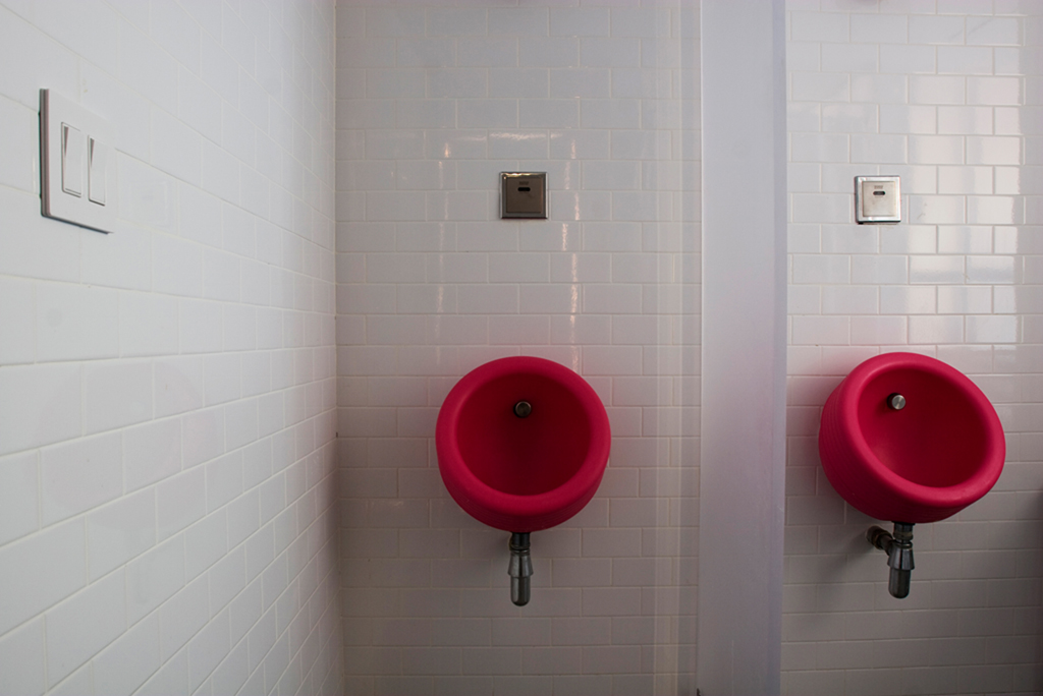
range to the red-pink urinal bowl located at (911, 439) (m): 1.26
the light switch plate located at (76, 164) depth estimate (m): 0.62
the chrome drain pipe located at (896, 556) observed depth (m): 1.24
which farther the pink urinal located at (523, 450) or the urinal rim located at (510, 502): pink urinal
